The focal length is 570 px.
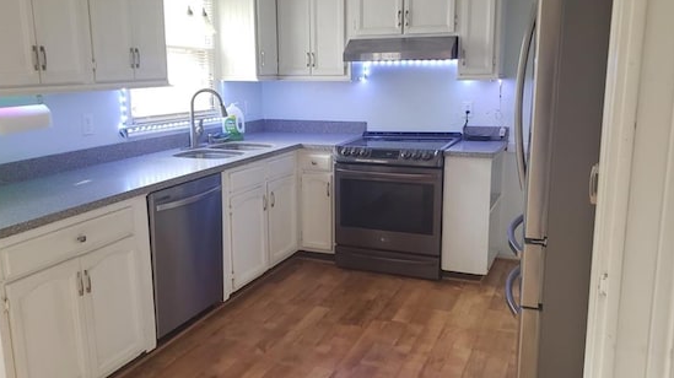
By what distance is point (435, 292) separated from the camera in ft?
12.5

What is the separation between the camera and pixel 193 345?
3054mm

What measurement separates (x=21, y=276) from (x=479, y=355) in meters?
2.17

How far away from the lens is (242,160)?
3532mm

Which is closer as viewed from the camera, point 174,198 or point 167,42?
point 174,198

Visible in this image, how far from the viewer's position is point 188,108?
4.10 metres

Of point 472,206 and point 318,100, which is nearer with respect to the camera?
point 472,206

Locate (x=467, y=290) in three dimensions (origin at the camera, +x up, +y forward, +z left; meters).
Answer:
(-0.68, 3.84, -0.87)

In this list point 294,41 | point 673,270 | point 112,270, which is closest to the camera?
point 673,270

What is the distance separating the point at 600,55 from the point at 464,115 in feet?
8.78

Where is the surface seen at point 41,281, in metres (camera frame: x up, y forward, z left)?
(-0.37, 2.22, 1.17)

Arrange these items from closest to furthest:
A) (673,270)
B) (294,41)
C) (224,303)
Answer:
1. (673,270)
2. (224,303)
3. (294,41)

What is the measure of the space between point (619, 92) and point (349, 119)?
12.7ft

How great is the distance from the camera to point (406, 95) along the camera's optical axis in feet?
14.8

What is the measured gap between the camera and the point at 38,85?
8.13 feet

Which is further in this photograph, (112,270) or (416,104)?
(416,104)

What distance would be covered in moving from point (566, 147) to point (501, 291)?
224cm

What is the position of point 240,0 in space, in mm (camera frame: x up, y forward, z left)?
(1409, 4214, 726)

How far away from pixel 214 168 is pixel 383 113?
1.82 m

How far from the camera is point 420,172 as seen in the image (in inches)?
152

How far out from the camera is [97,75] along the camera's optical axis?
9.17 ft

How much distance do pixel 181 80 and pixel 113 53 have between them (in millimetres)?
1104

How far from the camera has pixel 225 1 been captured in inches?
167
